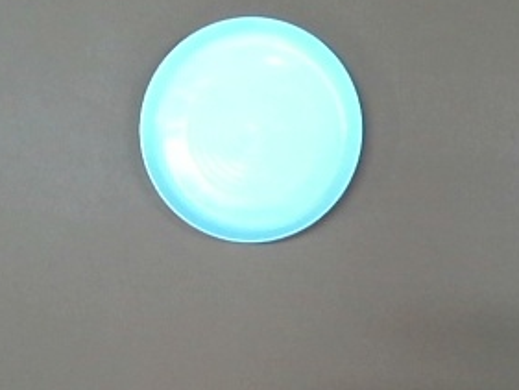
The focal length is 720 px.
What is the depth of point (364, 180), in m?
0.612
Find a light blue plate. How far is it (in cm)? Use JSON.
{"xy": [250, 106], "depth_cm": 59.9}
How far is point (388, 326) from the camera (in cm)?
62.1
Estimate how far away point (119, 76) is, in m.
0.610
